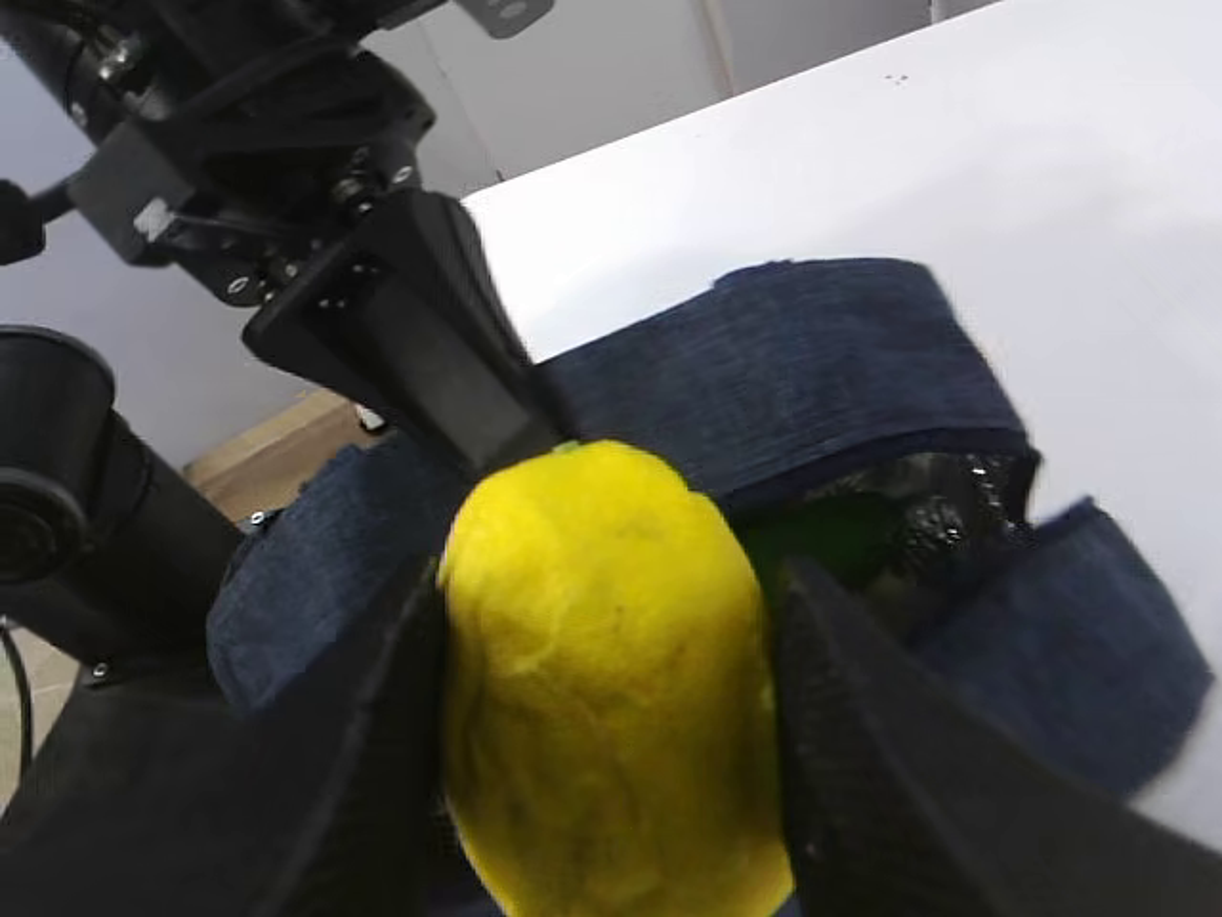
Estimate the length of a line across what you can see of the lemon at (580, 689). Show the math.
Actual size: about 3.8 cm
Opposite edges: (445, 704), (769, 670)
Size in pixels = sqrt((769 - 445)^2 + (704 - 670)^2) = 326 px
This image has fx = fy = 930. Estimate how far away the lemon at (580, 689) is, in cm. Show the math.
Distance from the camera = focal length * actual size / size in pixels = 930 * 3.8 / 326 = 10.8 cm
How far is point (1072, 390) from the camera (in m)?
0.433
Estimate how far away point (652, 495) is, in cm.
11.6
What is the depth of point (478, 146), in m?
1.370
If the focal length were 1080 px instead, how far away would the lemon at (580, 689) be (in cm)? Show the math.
Distance from the camera = focal length * actual size / size in pixels = 1080 * 3.8 / 326 = 12.6 cm
